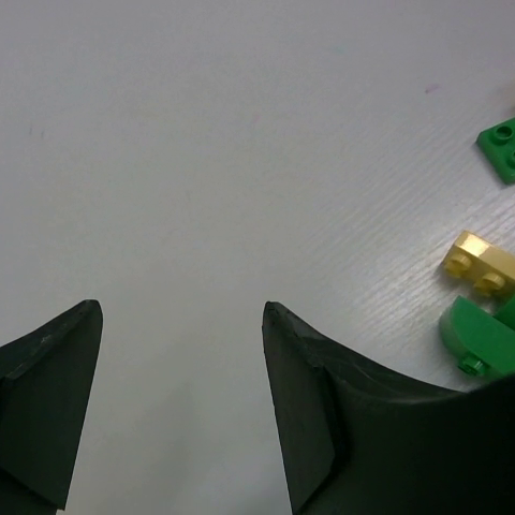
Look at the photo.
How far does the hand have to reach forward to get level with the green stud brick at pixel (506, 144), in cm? 11 cm
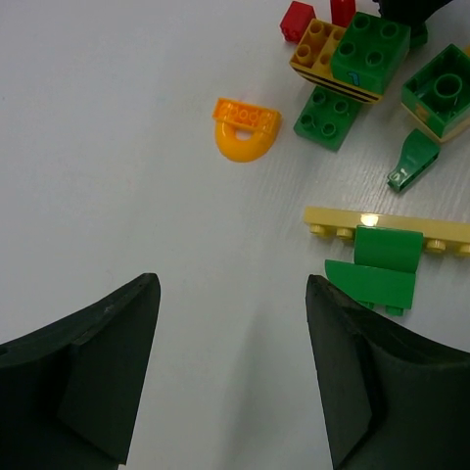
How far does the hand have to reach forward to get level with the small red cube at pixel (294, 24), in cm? 19 cm
